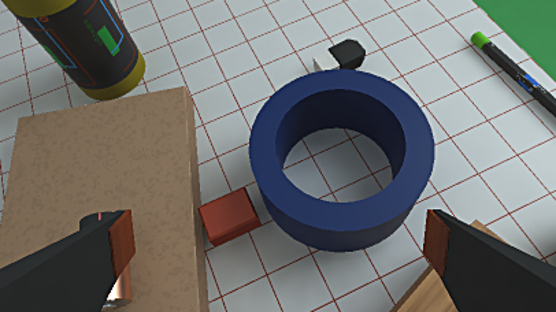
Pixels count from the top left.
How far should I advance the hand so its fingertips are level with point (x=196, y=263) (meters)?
0.072m
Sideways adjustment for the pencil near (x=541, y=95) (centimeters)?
right: 18.5cm
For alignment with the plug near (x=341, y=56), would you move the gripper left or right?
right
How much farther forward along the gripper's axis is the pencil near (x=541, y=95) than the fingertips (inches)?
5.7in
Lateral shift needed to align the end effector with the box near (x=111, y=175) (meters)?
left: 0.112m
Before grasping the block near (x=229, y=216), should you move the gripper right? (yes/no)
no
